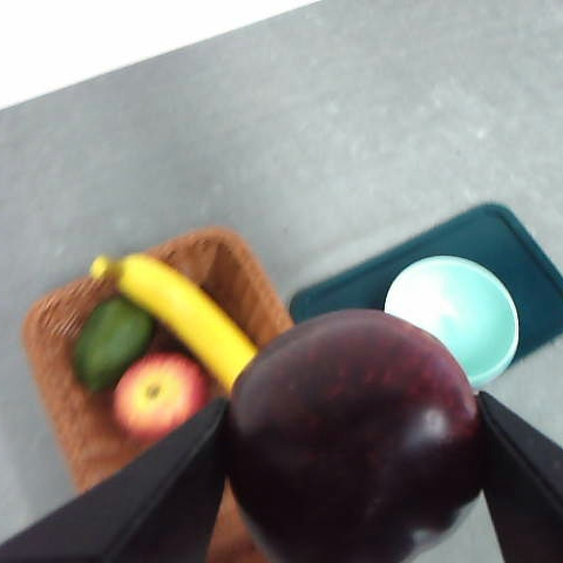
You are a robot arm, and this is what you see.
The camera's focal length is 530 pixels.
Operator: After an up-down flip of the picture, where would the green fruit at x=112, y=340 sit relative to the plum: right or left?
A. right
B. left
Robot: B
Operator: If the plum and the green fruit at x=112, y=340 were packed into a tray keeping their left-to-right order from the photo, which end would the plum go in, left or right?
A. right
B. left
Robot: A
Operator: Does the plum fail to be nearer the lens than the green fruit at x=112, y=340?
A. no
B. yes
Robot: A
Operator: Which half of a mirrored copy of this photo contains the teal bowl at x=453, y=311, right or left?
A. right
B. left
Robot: B
